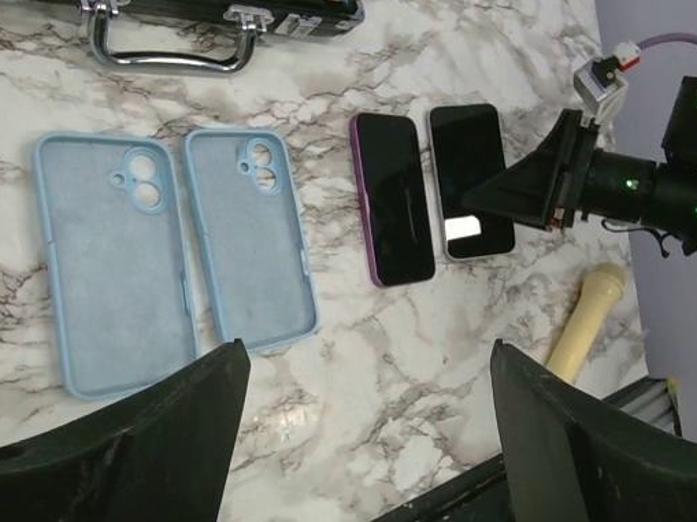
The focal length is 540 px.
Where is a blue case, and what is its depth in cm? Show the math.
Pixel: (245, 208)
Edge pixels: (230, 130), (272, 347)
Size in pixels = sqrt((272 - 230)**2 + (347 - 130)**2) = 221 px
Physical size ~ 15.3 cm
Depth = focal length * physical size / size in pixels = 540 * 15.3 / 221 = 37.4 cm
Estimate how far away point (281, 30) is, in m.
0.387
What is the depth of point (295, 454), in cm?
38.5
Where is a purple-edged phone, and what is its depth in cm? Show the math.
Pixel: (382, 139)
Edge pixels: (381, 115), (405, 283)
Size in pixels = sqrt((405 - 381)**2 + (283 - 115)**2) = 170 px
Physical size ~ 14.4 cm
Depth = focal length * physical size / size in pixels = 540 * 14.4 / 170 = 45.7 cm
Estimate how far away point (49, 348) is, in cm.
29.1
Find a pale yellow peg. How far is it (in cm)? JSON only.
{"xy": [604, 282], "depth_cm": 63.4}
